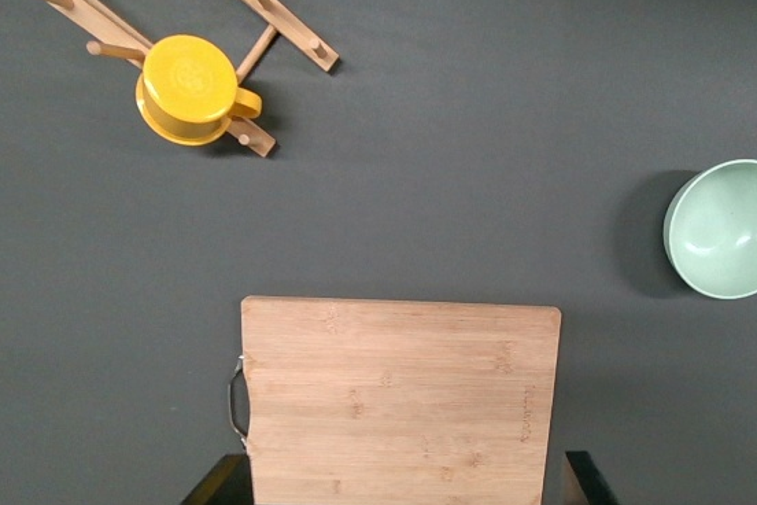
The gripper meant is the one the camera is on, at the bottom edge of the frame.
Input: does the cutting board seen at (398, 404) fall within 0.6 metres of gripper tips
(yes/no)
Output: Yes.
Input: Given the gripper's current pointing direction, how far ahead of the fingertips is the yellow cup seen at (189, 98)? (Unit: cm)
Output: 26 centimetres along the approach axis.
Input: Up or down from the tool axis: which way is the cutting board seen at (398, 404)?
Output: You'd move down.
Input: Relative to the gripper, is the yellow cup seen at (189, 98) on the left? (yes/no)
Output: Yes.
